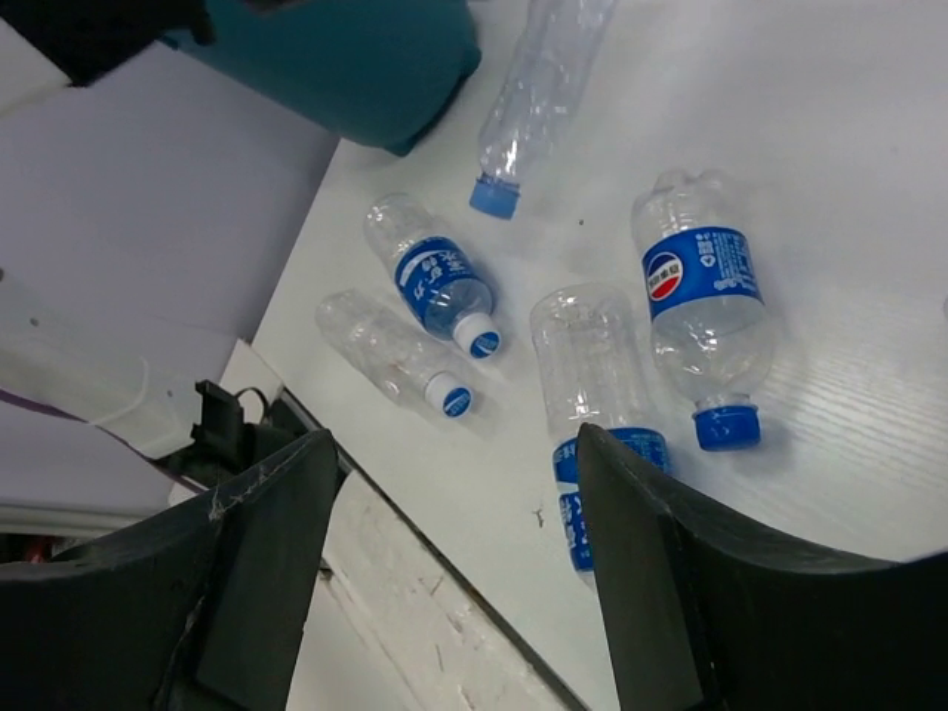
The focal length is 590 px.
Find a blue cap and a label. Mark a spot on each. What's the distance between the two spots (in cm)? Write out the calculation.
Blue cap: pixel (726, 428), depth ~ 28.6 cm
Label: pixel (702, 262), depth ~ 30.0 cm
Difference across the image ~ 8.4 cm
Depth difference = 30.0 - 28.6 = 1.4 cm
Total distance = sqrt(difference across the image**2 + depth difference**2) = sqrt(8.4**2 + 1.4**2) = 8.5 cm
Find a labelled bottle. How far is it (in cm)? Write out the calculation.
Position in the image: (409, 366)
Opposite edges: (376, 384), (413, 327)
Span in pixels = sqrt((413 - 376)**2 + (384 - 327)**2) = 68 px
True span ~ 5.8 cm
Distance = focal length * true span / span in pixels = 590 * 5.8 / 68 = 50.3 cm
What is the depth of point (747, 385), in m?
0.291
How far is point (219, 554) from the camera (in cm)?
8.3
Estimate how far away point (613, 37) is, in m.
0.471
